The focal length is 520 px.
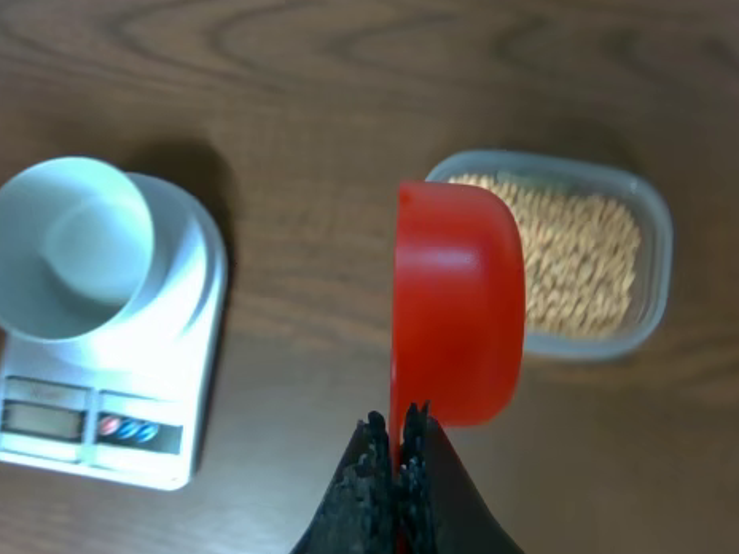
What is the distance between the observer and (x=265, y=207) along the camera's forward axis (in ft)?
1.35

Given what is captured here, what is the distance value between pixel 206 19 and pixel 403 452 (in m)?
0.46

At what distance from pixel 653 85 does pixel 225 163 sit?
1.147 ft

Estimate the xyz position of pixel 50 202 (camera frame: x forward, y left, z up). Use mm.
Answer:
(364, 223, 52)

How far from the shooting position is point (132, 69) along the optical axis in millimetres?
442

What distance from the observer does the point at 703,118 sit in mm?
397

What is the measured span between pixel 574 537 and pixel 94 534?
1.135 feet

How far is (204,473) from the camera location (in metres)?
0.38

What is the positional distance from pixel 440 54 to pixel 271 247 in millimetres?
210

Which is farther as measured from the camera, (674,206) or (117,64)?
(117,64)

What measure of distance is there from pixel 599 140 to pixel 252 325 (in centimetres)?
30.6

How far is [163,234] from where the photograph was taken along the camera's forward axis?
35.9cm

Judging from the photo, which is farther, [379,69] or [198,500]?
[379,69]

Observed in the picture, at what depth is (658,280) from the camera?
1.011 feet

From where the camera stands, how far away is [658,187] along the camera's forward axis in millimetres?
391

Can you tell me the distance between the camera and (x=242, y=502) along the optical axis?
1.238 feet

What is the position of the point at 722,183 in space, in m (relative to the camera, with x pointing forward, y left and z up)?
(0.387, -0.271, 0.072)

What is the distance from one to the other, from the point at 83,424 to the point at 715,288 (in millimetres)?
475

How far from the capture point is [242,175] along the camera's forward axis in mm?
418

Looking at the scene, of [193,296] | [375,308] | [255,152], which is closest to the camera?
[193,296]

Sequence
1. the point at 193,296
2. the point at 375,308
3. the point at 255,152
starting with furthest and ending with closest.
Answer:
the point at 255,152
the point at 375,308
the point at 193,296

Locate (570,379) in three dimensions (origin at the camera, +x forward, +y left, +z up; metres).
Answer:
(0.373, -0.147, -0.075)

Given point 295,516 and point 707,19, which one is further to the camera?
point 707,19
